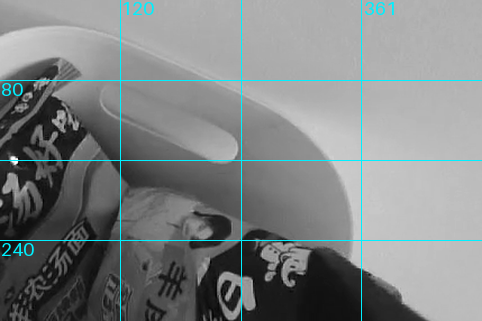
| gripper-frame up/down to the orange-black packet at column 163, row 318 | 6.9 cm down |
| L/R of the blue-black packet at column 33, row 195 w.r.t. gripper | Left |
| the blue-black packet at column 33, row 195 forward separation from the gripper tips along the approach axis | 11.0 cm |
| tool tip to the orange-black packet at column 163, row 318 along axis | 7.5 cm |
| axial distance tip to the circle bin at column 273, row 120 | 13.1 cm |
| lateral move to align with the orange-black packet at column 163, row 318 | 0.3 cm to the right |
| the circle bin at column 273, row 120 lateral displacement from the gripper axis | 5.3 cm to the right |
